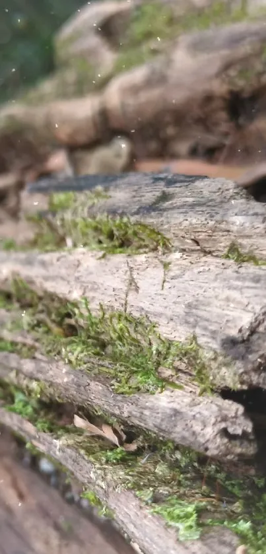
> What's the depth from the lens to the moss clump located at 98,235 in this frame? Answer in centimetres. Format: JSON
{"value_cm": 35.2}
